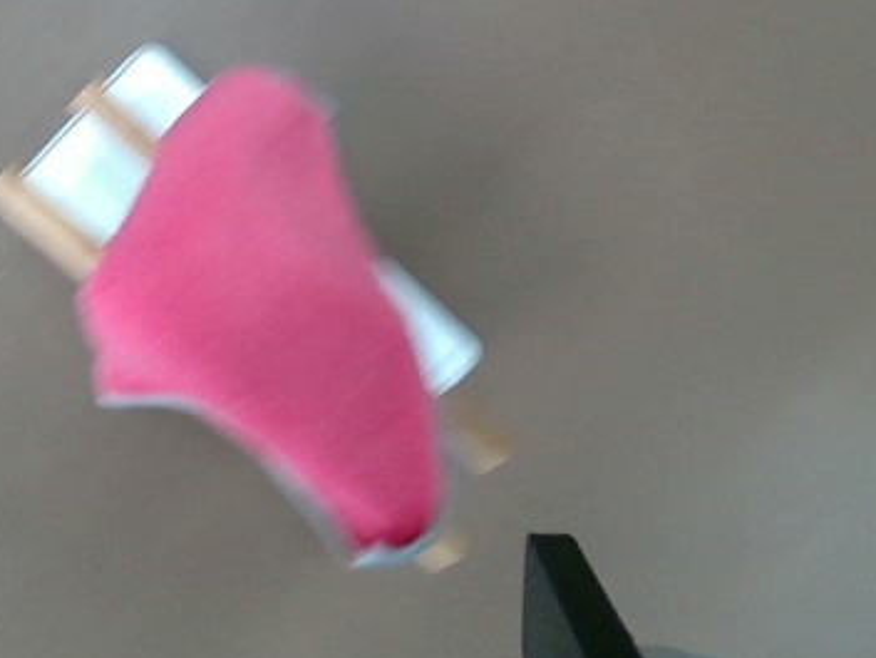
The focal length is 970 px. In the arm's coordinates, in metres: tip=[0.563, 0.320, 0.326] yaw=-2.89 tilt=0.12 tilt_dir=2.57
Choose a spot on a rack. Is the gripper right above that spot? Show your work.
Rack: at (125, 132)
Spot straight below the gripper: (238, 268)
Error right in the picture ≈ -0.057 m
Error up in the picture ≈ 0.033 m
Picture right, in the arm's axes = (cos(yaw), sin(yaw)) = (cos(-2.89), sin(-2.89)) = (-0.969, -0.249)
Picture up, in the arm's axes = (-sin(yaw), cos(yaw)) = (0.249, -0.969)
Move = error right × picture right + error up × picture up = -0.057 × (-0.969, -0.249) + 0.033 × (0.249, -0.969) = (0.063, -0.018) m
New position = tip + move = (0.563, 0.320) + (0.063, -0.018) = (0.626, 0.302) m
Distance to move = √(0.063² + (-0.018)²) = 0.066 m
Lined up (within 0.02 m)? 0.066 ≥ 0.02, so no
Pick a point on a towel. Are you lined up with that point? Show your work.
Towel: at (264, 326)
Spot straight below the gripper: (238, 268)
Error right in the picture ≈ 0.009 m
Error up in the picture ≈ -0.019 m
Picture right, in the arm's axes = (cos(yaw), sin(yaw)) = (cos(-2.89), sin(-2.89)) = (-0.969, -0.249)
Picture up, in the arm's axes = (-sin(yaw), cos(yaw)) = (0.249, -0.969)
Move = error right × picture right + error up × picture up = 0.009 × (-0.969, -0.249) + (-0.019) × (0.249, -0.969) = (-0.013, 0.016) m
New position = tip + move = (0.563, 0.320) + (-0.013, 0.016) = (0.550, 0.336) m
Distance to move = √((-0.013)² + 0.016²) = 0.021 m
Lined up (within 0.02 m)? 0.021 ≥ 0.02, so no
